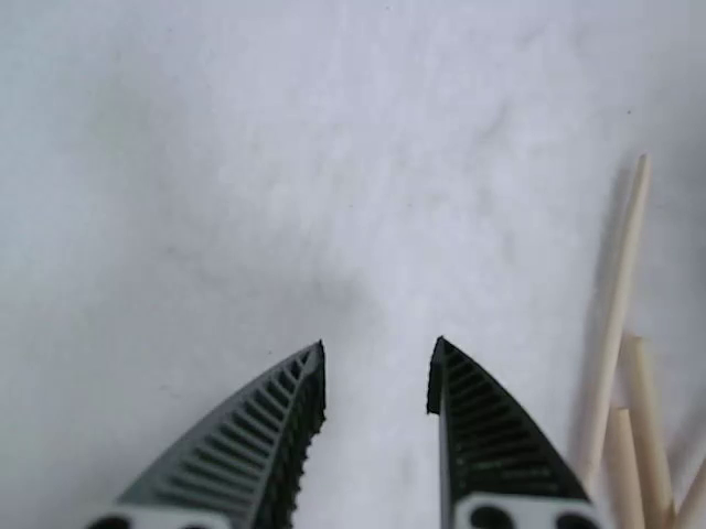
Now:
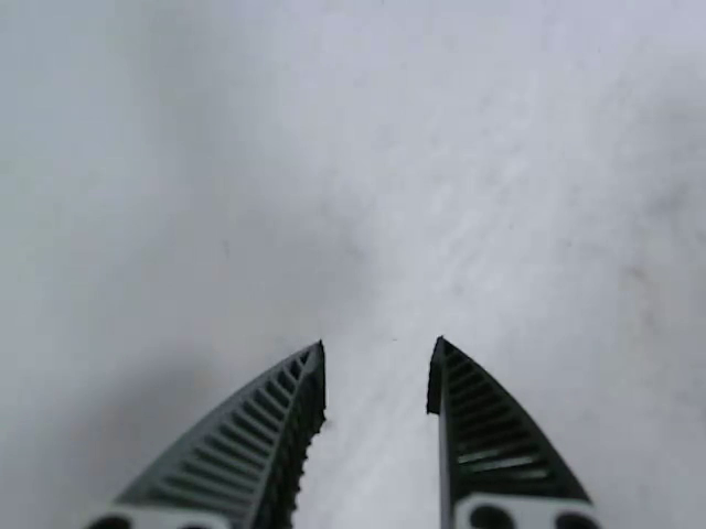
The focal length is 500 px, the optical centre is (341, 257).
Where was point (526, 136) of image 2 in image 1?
[342, 121]
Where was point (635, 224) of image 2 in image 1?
[472, 170]
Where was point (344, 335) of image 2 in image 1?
[229, 369]
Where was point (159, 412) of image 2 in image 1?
[80, 497]
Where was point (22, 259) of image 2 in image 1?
out of view
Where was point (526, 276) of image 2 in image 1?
[383, 255]
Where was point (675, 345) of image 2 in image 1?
[548, 275]
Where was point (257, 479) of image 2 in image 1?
on the gripper
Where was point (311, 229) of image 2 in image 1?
[167, 278]
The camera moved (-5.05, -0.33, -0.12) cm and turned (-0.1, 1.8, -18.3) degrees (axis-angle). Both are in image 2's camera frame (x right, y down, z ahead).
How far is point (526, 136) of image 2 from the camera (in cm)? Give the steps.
Same point in image 1: (342, 121)
Lens distortion: small
With the camera's turn undone = (342, 121) rotated by (0.1, -1.8, 18.3) degrees = (369, 125)
Disparity in x = 369 - 526 = -157 px
Pixels from centre = 369 - 341 = 28 px
Depth = (focal length * move right - pixels from centre * move ahead) / disparity = (500 * (-5.05) - 28 * (-0.12)) / (-157) = (-2525 - (-3.36)) / (-157) = -2521.64 / (-157) = 16.1 cm
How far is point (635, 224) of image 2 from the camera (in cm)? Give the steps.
Same point in image 1: (472, 170)
Lens distortion: small
With the camera's turn undone = (472, 170) rotated by (0.1, -1.8, 18.3) degrees = (476, 213)
Disparity in x = 476 - 635 = -159 px
Pixels from centre = 476 - 341 = 135 px
Depth = (focal length * move right - pixels from centre * move ahead) / disparity = (500 * (-5.05) - 135 * (-0.12)) / (-159) = (-2525 - (-16.2)) / (-159) = -2508.8 / (-159) = 15.8 cm
